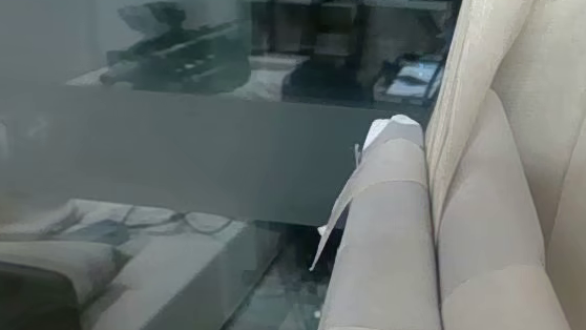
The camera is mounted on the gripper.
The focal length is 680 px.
Looking through the camera, point (58, 52) is about 41.8 cm away.
Along the camera's viewing axis, point (77, 83) is 42.2 cm out.
In this image, the depth of point (132, 54) is roughly 41.4 cm.
Point (61, 13) is at a depth of 41.0 cm.
